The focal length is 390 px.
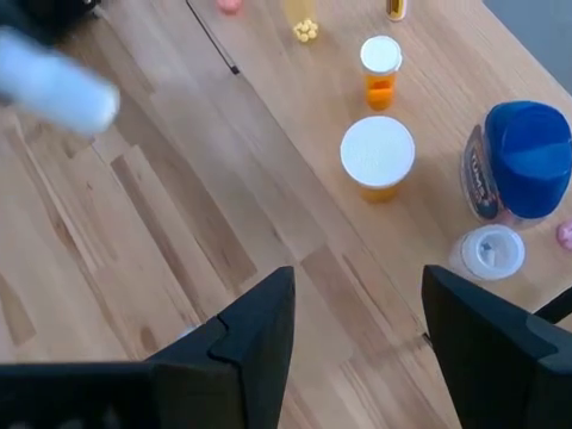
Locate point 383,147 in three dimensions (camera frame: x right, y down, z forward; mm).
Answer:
(60, -41, 231)

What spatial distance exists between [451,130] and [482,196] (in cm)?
7.5

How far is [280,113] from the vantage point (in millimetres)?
321

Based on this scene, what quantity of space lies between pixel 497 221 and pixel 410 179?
0.073 m

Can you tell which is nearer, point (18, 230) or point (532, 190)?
point (532, 190)

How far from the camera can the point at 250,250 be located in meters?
0.461

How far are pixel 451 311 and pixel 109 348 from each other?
0.482m

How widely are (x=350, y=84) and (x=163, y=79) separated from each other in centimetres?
30.9

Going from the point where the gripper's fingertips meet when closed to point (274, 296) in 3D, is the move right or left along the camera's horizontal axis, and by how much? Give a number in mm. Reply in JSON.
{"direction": "left", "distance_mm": 25}

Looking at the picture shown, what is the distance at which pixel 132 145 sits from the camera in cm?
51.9

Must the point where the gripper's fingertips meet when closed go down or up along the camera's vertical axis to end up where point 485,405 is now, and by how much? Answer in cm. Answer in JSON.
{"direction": "down", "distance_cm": 1.8}

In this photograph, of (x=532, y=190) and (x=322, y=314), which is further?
(x=322, y=314)

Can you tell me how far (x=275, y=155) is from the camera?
18.73 inches

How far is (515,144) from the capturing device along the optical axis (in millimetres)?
192

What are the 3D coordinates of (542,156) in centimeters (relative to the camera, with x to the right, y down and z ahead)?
(13.3, -3.0, 18.6)

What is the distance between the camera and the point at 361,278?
0.430 meters

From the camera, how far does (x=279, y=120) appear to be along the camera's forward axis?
320 millimetres

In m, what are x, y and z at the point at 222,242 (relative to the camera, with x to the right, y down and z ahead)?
(-0.074, 0.033, 0.470)

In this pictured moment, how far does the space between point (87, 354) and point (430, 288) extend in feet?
1.616

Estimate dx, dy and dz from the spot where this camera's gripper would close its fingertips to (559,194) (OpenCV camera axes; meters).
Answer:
(0.124, -0.029, 0.084)

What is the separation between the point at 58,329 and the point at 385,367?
1.283 feet

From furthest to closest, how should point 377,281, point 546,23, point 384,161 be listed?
point 546,23, point 377,281, point 384,161

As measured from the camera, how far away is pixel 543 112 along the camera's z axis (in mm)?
189

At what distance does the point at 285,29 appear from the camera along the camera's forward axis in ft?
1.100

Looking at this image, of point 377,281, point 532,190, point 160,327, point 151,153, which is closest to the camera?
point 532,190

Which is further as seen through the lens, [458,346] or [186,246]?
[186,246]

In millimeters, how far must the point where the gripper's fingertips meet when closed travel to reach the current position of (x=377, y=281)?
334
